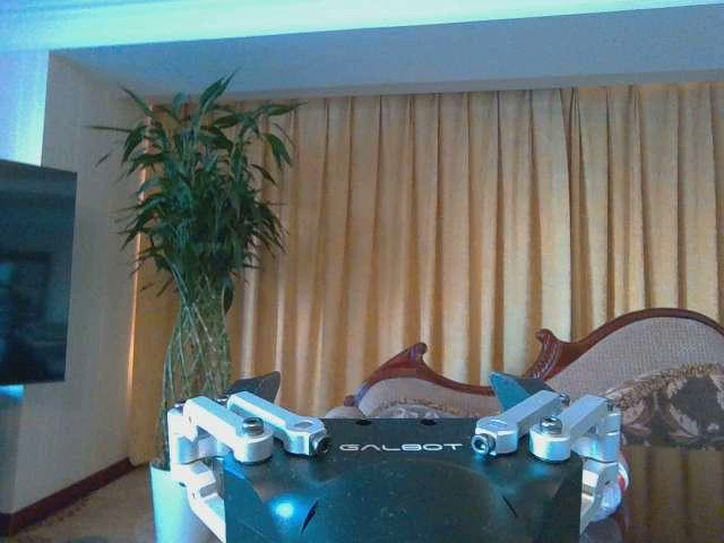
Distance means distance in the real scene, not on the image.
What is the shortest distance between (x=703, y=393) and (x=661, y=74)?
5.764 ft

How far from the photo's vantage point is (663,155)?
2518 mm

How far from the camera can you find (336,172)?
2.759 m

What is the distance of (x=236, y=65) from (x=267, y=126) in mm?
568

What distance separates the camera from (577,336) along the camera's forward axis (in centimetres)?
244.6

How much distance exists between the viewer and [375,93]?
2709mm

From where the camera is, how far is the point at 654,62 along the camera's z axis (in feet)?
7.219

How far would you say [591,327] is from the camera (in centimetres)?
247.3

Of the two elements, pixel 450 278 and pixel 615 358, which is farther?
pixel 450 278

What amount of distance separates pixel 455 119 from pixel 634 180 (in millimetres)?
1082

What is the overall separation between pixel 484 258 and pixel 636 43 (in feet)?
4.074

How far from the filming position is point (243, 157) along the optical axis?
2.287 meters

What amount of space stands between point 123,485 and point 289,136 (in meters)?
2.294

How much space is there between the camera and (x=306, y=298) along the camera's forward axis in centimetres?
273.1

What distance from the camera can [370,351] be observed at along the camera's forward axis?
8.694 feet

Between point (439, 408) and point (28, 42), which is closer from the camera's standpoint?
point (439, 408)

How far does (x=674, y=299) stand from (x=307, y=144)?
2.312 m

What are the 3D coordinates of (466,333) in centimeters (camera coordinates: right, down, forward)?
(59.3, 32.4, 255.7)

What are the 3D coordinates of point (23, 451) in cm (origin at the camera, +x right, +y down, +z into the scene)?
(-159.0, 82.0, 206.6)

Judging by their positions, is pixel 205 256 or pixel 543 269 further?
pixel 543 269

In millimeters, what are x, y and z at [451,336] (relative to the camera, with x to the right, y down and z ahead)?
(511, 346, 2573)
